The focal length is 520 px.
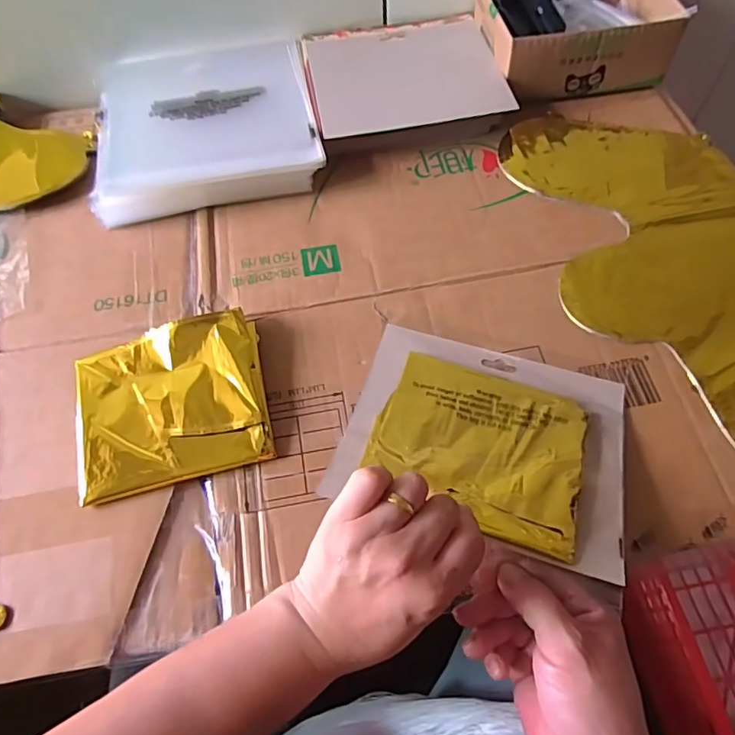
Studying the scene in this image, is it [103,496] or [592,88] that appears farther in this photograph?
[592,88]

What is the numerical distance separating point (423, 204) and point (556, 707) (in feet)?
1.374

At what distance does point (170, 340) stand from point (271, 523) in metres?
0.168

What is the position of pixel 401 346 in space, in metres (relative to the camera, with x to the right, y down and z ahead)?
(0.027, -0.017, 0.428)

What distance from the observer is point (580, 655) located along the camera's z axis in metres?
0.268

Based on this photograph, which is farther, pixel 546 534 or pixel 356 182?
pixel 356 182

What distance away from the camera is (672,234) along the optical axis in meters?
0.468

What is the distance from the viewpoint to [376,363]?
1.388ft

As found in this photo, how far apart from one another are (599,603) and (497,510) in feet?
0.247

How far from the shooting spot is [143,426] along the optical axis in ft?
1.319

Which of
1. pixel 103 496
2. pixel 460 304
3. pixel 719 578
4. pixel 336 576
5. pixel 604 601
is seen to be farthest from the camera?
pixel 719 578

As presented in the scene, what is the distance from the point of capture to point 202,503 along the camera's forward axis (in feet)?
1.268

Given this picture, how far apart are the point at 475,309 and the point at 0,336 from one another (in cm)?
41.8

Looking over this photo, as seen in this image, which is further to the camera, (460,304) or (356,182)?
(356,182)

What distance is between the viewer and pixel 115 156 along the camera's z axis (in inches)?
20.36

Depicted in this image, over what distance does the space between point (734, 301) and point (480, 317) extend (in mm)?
210

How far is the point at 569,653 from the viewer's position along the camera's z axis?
10.61 inches

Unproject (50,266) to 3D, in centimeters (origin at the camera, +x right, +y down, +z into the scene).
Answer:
(-30.2, -9.6, 50.2)

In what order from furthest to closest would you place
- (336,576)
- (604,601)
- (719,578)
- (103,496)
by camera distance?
1. (719,578)
2. (103,496)
3. (604,601)
4. (336,576)

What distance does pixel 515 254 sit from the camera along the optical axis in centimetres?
47.4

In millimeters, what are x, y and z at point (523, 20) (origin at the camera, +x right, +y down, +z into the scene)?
(171, -380, 574)

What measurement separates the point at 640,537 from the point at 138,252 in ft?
1.611

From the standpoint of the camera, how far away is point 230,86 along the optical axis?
0.584 metres
